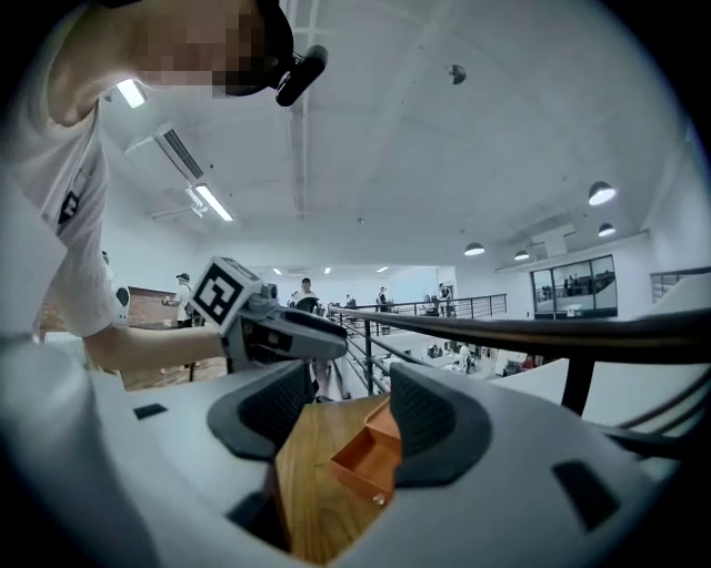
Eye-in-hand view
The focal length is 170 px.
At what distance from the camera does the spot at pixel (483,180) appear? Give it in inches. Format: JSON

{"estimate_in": 96.3}

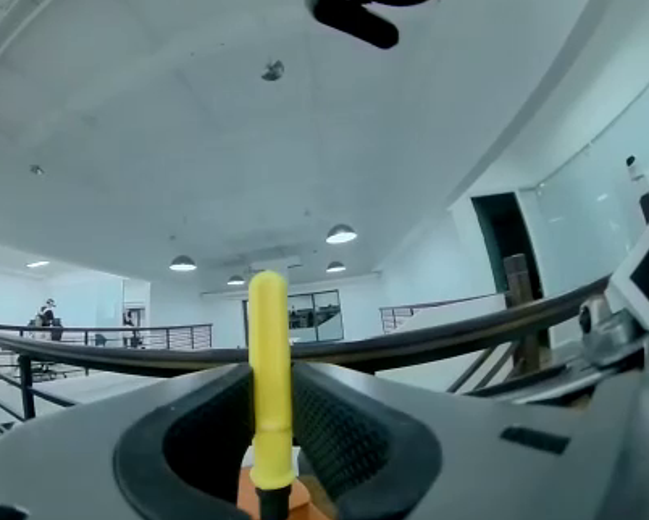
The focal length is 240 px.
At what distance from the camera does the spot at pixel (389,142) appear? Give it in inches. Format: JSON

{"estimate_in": 132.8}

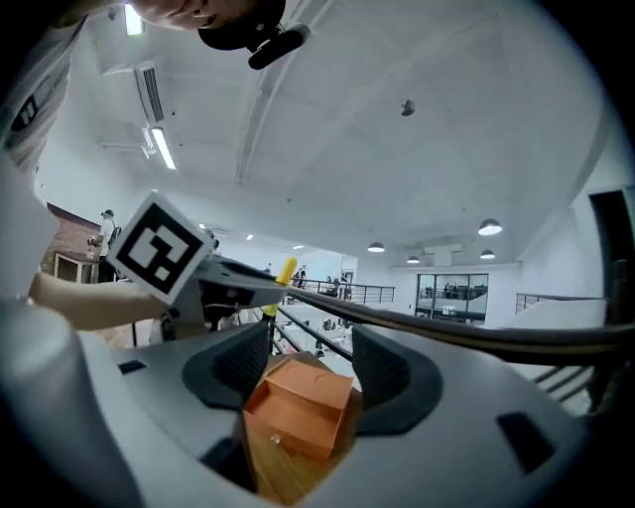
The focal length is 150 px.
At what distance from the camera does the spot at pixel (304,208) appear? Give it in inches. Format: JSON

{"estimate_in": 168.8}

